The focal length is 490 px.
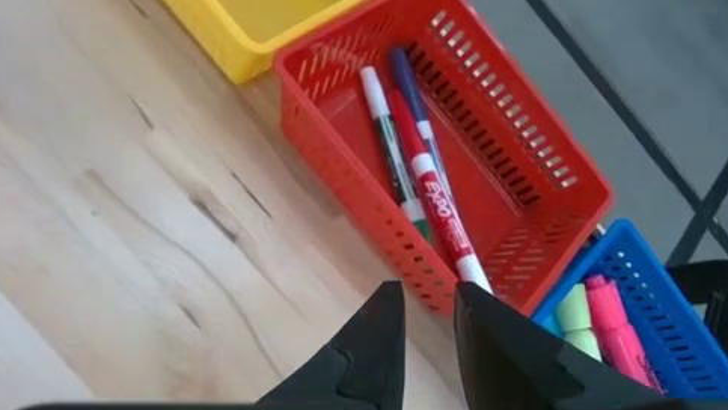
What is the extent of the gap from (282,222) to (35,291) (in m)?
0.104

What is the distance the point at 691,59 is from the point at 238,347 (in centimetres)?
241.5

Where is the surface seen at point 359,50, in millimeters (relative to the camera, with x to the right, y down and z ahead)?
(-2, -79, 252)

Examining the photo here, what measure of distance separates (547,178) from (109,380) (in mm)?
234

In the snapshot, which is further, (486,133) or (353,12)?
(486,133)

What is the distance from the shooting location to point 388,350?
0.072m

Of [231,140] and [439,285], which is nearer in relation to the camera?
[439,285]

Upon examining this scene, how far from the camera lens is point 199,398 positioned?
20.4cm

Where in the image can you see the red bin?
(448, 180)

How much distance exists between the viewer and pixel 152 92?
0.234 m

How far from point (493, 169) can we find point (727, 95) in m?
2.371

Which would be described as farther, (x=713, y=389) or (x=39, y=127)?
(x=713, y=389)

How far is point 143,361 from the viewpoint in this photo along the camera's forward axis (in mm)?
201

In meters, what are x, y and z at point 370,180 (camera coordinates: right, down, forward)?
(0.003, -0.010, 0.200)

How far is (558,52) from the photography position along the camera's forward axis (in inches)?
66.89

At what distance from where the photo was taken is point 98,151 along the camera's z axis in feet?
0.714

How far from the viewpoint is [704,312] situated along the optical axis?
33.6 centimetres

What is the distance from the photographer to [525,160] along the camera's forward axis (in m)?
0.275
